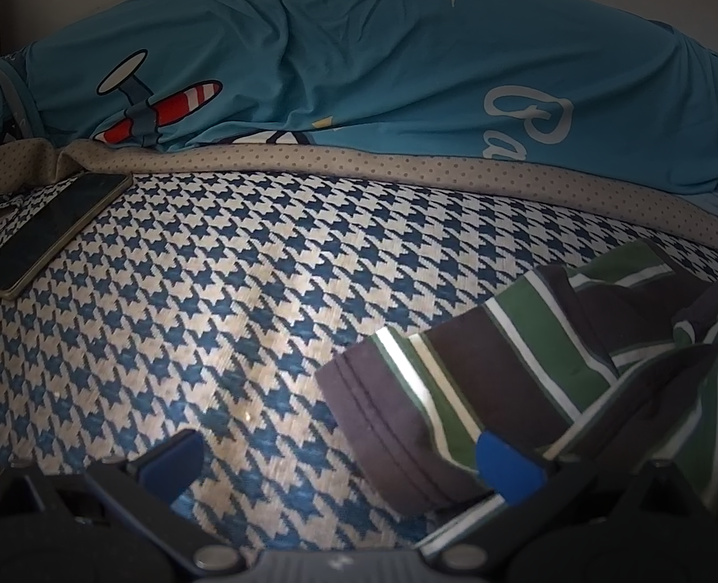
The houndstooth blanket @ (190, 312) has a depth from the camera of 23.8 cm.
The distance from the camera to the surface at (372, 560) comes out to 5.4 cm.
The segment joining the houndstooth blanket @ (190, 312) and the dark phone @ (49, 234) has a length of 17.8 cm.
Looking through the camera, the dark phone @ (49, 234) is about 28.3 cm away.
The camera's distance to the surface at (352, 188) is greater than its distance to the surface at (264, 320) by 9.8 cm.
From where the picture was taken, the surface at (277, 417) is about 19.3 cm away.
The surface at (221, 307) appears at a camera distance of 23.6 cm.
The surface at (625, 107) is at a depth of 28.8 cm.
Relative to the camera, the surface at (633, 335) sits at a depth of 20.9 cm.
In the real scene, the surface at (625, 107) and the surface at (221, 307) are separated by 36.1 cm, point to point.
